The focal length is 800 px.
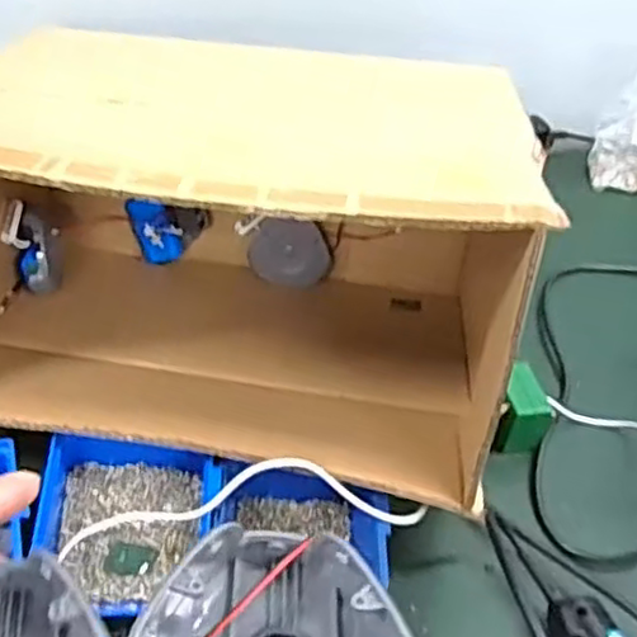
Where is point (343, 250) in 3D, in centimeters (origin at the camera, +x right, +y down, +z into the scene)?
(2.2, -6.7, 78.0)

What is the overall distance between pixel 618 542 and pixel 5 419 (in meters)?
0.484

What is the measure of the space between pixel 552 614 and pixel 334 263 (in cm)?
35.7

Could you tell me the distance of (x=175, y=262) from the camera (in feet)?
2.580

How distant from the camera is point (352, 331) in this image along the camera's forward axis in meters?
0.756

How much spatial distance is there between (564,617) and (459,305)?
297 mm

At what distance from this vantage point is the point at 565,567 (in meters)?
0.593

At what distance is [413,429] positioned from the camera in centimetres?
63.0

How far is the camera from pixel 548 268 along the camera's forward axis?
83.9 centimetres

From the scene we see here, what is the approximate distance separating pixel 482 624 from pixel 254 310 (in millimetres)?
332

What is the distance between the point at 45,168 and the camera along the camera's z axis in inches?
18.01

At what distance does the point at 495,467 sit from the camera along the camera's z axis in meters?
0.674

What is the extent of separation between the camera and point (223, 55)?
2.011 ft

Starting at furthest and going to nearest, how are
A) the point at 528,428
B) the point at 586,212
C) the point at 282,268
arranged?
the point at 586,212
the point at 282,268
the point at 528,428

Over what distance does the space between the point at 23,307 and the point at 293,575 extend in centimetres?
51.3

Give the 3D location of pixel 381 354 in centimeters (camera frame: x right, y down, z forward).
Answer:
(5.3, 3.0, 73.3)

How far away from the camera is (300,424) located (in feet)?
2.038

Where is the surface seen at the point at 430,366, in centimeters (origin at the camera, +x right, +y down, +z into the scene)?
(9.5, 3.9, 71.9)

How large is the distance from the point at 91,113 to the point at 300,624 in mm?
381

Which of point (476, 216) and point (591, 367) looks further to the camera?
point (591, 367)

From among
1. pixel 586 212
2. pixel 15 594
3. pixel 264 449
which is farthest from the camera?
pixel 586 212

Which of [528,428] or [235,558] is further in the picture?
[528,428]

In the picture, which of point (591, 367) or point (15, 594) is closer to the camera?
point (15, 594)
